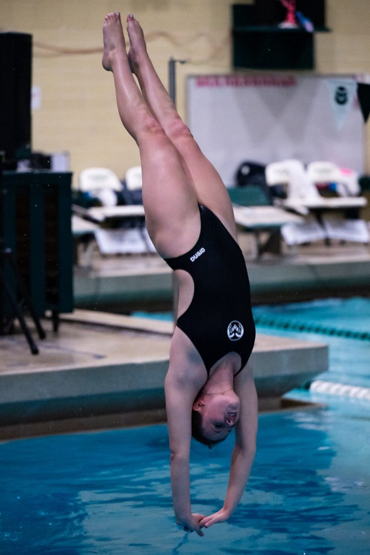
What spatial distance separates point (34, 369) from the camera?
9.91 m

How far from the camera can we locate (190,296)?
6.70m

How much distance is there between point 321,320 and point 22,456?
7.45 metres

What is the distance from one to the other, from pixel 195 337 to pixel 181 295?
0.27m

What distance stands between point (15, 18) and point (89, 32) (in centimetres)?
114

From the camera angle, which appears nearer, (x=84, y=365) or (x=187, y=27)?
(x=84, y=365)

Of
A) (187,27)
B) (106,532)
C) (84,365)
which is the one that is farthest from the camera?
(187,27)

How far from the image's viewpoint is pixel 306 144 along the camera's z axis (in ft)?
80.3

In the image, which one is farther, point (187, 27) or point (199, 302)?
point (187, 27)

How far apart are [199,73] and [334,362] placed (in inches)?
390

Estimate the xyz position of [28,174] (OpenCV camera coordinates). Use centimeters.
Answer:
(-101, -66, 1198)

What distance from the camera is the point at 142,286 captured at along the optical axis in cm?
1736

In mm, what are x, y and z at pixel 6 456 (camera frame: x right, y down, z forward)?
(-942, 946, 9817)

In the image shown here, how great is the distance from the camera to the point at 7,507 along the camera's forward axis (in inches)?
337

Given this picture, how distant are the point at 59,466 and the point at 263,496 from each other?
1.27m

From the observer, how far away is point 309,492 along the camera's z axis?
8944 mm

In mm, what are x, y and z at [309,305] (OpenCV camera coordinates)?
(1235, 275, 18499)

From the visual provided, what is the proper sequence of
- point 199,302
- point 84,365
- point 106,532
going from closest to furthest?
1. point 199,302
2. point 106,532
3. point 84,365

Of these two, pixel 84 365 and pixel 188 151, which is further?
pixel 84 365

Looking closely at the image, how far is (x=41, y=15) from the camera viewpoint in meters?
21.7

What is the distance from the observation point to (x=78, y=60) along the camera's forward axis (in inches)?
871

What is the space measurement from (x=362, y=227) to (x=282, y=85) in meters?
2.86

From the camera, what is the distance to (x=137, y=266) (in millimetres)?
18409
